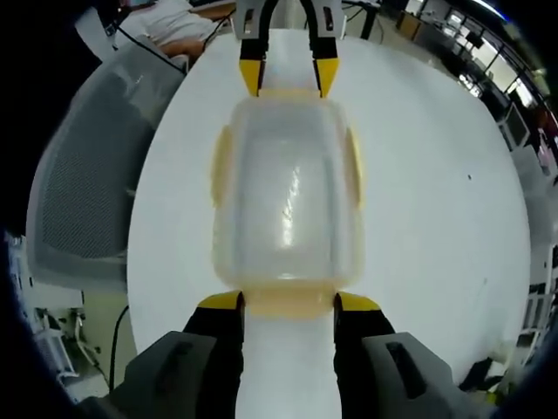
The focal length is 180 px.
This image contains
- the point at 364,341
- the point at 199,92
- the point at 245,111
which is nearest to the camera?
the point at 364,341

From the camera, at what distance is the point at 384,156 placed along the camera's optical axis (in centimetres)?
22.3

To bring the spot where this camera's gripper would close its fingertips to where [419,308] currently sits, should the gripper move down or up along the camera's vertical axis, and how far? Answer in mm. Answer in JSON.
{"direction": "down", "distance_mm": 70}

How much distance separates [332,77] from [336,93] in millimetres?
142

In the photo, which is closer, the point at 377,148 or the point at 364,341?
the point at 364,341

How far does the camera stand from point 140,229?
0.639ft

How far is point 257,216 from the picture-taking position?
7.77 inches

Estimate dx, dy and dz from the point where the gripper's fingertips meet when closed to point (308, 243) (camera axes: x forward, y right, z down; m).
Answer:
(0.067, 0.012, -0.023)

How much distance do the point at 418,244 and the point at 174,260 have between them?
0.303 m

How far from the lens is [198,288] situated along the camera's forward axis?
7.05 inches

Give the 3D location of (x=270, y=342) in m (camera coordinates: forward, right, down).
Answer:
(0.165, -0.017, 0.141)

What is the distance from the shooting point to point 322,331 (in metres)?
0.169

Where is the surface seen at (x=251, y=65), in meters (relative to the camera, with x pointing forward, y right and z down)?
(0.129, -0.032, -0.137)

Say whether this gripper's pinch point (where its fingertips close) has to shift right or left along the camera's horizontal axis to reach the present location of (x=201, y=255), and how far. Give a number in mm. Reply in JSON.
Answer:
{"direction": "left", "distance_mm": 106}

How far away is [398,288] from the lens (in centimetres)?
17.9

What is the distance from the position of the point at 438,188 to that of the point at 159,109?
54.2 centimetres

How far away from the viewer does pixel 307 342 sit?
0.542 ft

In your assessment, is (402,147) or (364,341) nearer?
(364,341)

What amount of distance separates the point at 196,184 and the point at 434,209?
0.328 metres

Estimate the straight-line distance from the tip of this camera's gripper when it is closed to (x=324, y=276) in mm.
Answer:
65

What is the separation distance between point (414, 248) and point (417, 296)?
64mm

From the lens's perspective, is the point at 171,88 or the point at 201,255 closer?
the point at 201,255

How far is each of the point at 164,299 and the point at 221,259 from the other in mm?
98

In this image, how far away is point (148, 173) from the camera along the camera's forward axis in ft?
0.707

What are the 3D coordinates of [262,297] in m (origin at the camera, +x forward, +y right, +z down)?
(0.116, -0.016, 0.058)

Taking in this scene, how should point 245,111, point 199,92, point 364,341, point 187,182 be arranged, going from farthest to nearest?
1. point 199,92
2. point 245,111
3. point 187,182
4. point 364,341

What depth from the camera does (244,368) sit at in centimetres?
15.4
